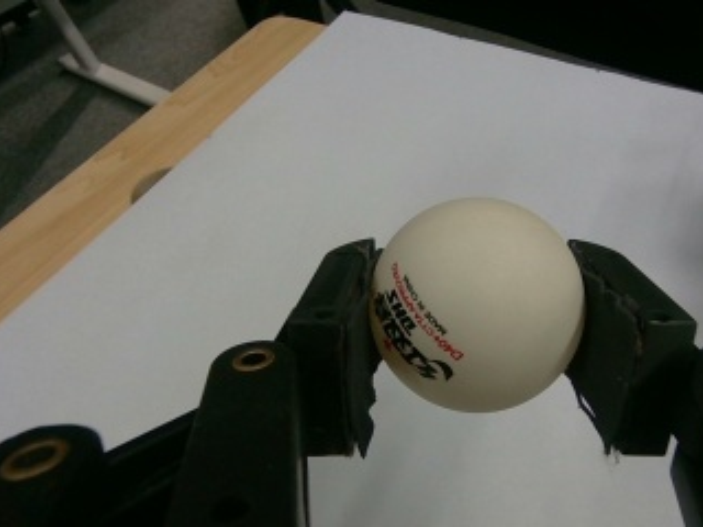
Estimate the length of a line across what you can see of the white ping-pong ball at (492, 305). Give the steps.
True size ≈ 3.9 cm
Edge pixels: (372, 305), (583, 305)
Size in the image = 583 - 372 = 211 px
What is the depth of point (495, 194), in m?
0.322
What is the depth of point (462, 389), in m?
0.081
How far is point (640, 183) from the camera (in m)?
0.324
